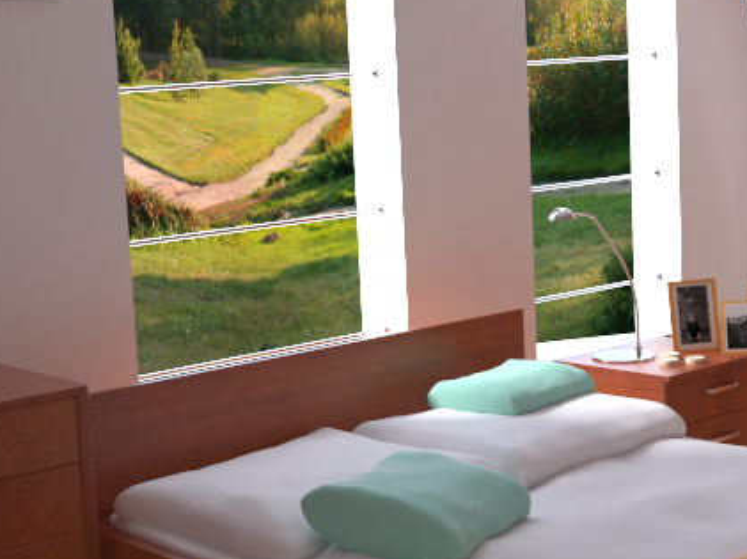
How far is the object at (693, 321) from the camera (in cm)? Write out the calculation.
Edges: (691, 280), (698, 352)
Actual span ≈ 19.3 cm
Span in the image = √((698 − 691)² + (352 − 280)²) = 72 px
Focal length ≈ 1570 px
Depth = focal length × actual span / span in the image = 1570 × 19.3 / 72 = 420.8 cm
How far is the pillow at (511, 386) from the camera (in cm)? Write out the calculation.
Edges: (431, 387), (594, 386)
Actual span ≈ 40.1 cm
Span in the image = √((594 − 431)² + (387 − 386)²) = 163 px
Depth = focal length × actual span / span in the image = 1570 × 40.1 / 163 = 386.2 cm
